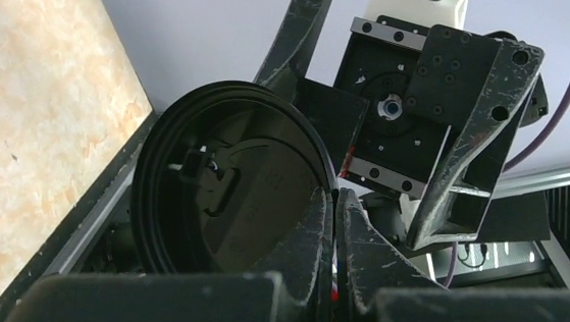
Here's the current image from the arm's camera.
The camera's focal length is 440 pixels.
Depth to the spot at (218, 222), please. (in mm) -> Approximately 181 millimeters.
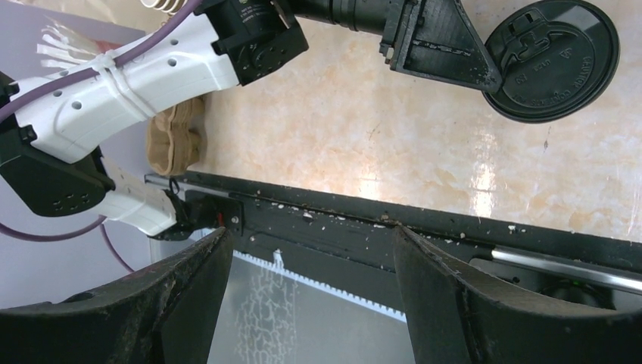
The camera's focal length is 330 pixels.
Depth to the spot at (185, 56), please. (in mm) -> Approximately 280 millimeters.
